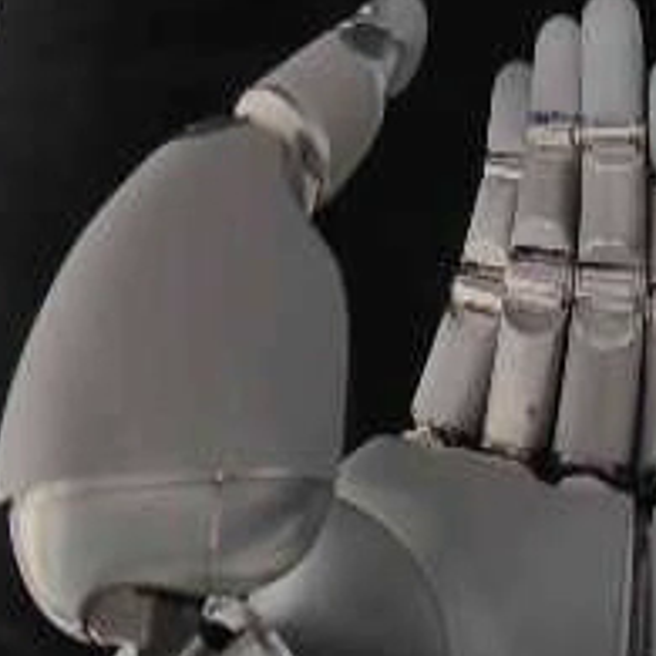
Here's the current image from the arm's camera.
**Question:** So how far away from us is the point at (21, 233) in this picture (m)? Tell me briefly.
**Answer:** 0.973 meters from the camera.

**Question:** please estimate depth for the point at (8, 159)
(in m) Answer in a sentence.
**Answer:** I'd estimate 1.031 meters.

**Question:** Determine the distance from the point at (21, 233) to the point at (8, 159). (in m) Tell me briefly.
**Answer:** roughly 0.214 meters

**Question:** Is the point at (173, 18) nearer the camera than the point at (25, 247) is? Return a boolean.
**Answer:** True

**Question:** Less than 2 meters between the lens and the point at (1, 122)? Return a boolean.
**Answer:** True

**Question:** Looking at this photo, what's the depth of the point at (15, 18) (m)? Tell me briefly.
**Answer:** Close to 1.121 meters.

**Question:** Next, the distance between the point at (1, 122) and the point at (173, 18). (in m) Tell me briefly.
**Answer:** Looks like 0.669 meters.

